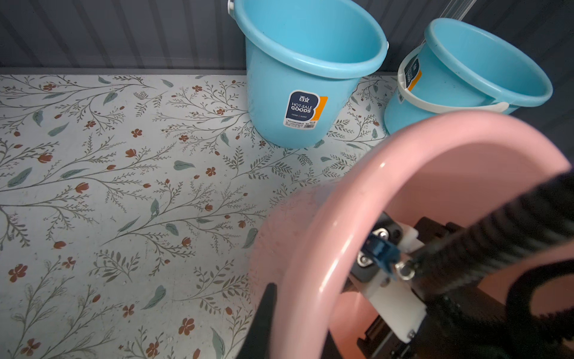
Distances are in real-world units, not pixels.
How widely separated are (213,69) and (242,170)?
11.35 inches

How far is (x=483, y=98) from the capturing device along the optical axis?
30.2 centimetres

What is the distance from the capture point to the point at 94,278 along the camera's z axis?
237 mm

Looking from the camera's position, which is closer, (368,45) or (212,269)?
(212,269)

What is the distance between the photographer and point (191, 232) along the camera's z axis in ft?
0.927

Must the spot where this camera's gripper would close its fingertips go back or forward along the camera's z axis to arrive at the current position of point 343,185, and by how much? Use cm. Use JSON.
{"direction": "back", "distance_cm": 2.9}

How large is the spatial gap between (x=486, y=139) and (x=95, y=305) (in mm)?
362

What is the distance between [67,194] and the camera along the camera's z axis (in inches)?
10.79

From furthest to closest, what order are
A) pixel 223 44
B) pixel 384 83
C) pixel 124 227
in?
pixel 384 83 > pixel 223 44 > pixel 124 227

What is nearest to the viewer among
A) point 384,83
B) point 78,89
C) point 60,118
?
point 60,118

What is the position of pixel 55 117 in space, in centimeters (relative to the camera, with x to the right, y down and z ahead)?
(-37.2, -9.3, 32.3)

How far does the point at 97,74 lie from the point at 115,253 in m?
0.332

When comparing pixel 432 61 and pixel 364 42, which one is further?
pixel 432 61

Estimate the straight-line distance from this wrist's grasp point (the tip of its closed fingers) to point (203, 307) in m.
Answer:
0.205

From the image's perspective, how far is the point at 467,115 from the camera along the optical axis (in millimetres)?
76

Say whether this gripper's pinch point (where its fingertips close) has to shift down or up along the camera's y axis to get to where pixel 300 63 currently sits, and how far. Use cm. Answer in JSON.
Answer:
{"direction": "up", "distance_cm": 17.1}

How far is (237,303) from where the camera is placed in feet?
0.833

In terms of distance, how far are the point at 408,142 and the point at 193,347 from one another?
0.937 feet

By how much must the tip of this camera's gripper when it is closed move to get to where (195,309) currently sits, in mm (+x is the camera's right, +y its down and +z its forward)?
(-110, 96, 147)

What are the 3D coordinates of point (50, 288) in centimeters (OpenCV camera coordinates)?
(-26.6, 11.4, 22.6)

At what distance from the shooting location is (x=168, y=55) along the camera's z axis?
0.432m

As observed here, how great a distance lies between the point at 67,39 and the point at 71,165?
0.807 ft

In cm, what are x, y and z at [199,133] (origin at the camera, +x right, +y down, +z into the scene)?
(-15.8, -7.8, 36.5)

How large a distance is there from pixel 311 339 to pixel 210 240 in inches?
10.16

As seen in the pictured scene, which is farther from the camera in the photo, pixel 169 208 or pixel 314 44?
pixel 314 44

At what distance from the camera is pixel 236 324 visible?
24.3 cm

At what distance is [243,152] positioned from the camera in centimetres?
36.5
